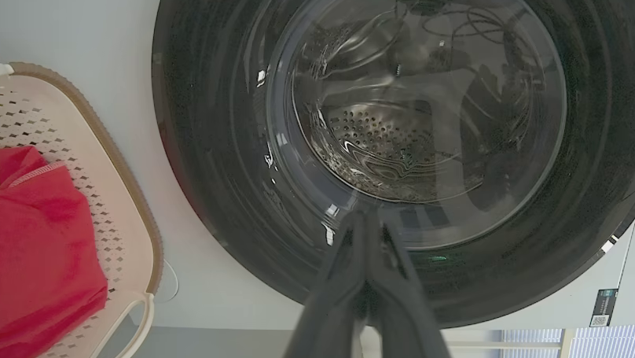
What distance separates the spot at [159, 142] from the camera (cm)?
Estimated at 42.9 centimeters.
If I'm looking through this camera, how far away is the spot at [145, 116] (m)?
I'd say 0.416 meters.
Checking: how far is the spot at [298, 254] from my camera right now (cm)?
40.9 centimeters, roughly.
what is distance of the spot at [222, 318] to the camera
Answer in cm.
The camera is 54.7 centimeters from the spot at [222, 318].
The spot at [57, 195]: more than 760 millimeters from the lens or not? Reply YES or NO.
NO
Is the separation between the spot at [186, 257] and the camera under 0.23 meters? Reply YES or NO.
NO
